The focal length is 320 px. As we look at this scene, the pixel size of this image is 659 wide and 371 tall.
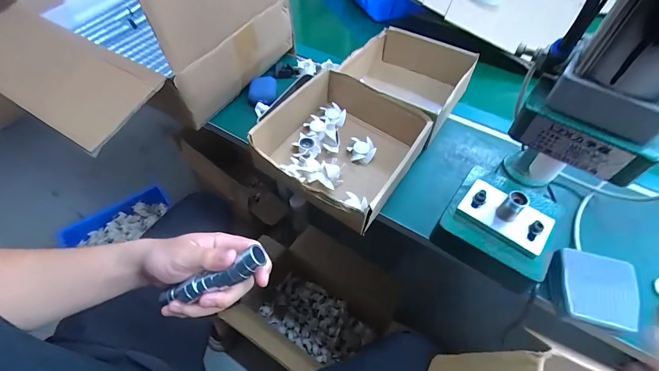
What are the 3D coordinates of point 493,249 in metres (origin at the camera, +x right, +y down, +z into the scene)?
(0.194, 0.075, 0.381)

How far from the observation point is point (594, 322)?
368 mm

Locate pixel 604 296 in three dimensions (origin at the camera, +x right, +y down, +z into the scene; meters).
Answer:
(0.333, 0.135, 0.391)

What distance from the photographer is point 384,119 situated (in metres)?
0.522

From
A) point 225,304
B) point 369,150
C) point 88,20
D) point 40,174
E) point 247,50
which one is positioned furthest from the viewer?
point 40,174

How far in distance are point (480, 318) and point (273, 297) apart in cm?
62.1

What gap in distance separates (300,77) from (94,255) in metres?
0.455

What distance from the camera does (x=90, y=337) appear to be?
17.68 inches

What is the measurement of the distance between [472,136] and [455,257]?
0.839 ft

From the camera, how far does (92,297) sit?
36.0 centimetres

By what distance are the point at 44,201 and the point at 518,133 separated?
165.2 cm

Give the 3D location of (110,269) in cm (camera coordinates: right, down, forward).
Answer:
(-23.9, 9.2, 35.4)

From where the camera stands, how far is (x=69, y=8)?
0.668 meters

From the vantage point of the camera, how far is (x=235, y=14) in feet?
1.732

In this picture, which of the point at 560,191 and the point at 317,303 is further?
the point at 317,303

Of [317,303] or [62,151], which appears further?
[62,151]

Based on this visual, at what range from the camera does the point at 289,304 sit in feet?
3.423

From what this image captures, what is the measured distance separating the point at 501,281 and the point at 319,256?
2.278 feet

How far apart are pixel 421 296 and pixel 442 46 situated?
0.662 m

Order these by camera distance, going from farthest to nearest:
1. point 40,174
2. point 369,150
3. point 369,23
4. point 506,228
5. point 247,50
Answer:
point 40,174 > point 369,23 > point 247,50 > point 369,150 > point 506,228

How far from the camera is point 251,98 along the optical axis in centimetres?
57.8

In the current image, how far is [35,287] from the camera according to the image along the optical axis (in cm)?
35.4

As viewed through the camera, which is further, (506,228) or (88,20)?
(88,20)
